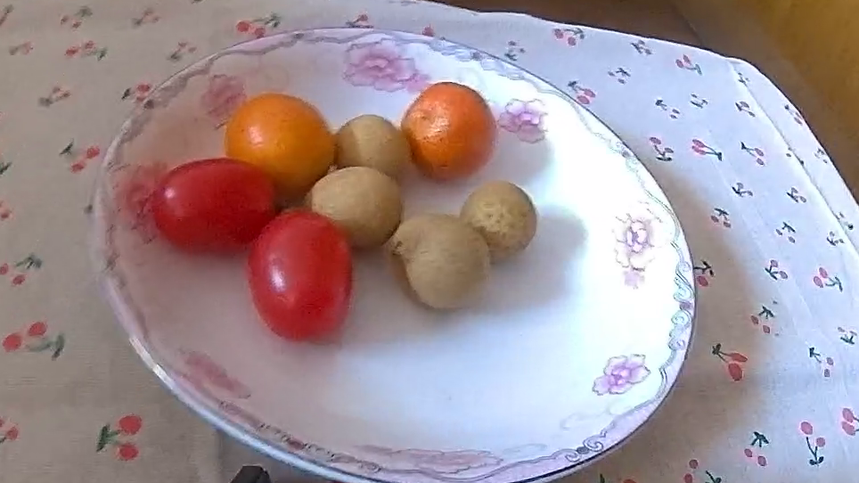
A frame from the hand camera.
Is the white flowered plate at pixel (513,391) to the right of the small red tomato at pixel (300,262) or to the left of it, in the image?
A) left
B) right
B)
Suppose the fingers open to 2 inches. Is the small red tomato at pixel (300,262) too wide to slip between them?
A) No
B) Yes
A)
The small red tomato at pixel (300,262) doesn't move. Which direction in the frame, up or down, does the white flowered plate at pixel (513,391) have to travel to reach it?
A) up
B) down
A)
